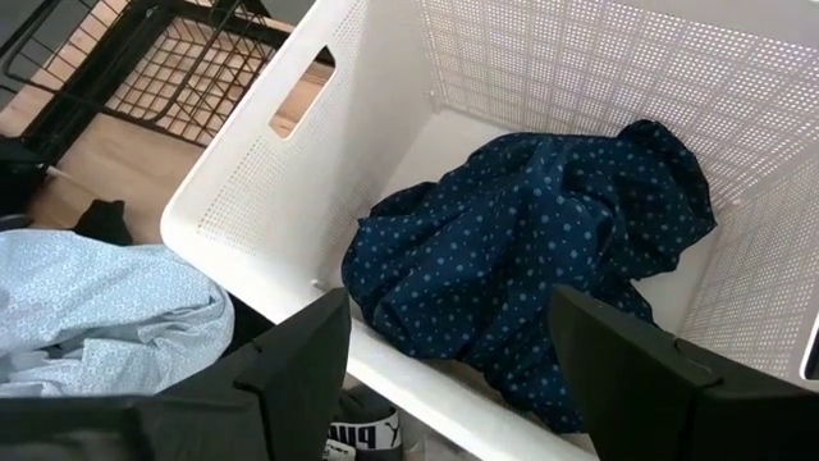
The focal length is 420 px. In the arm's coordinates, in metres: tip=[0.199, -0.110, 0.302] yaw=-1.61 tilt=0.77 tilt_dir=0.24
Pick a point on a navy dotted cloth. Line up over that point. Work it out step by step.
Navy dotted cloth: pixel (538, 255)
Spot straight below the gripper: (509, 362)
Offset right in the picture ≈ 0.028 m
Offset up in the picture ≈ 0.067 m
Picture right, in the arm's axes = (cos(yaw), sin(yaw)) = (cos(-1.61), sin(-1.61)) = (-0.039, -0.999)
Picture up, in the arm's axes = (-sin(yaw), cos(yaw)) = (0.999, -0.039)
Move = offset right × picture right + offset up × picture up = 0.028 × (-0.039, -0.999) + 0.067 × (0.999, -0.039) = (0.066, -0.031) m
New position = tip + move = (0.199, -0.110) + (0.066, -0.031) = (0.265, -0.141) m
Length of the move = √(0.066² + (-0.031)²) = 0.073 m
Already lined up (within 0.02 m)? 0.073 ≥ 0.02, so no
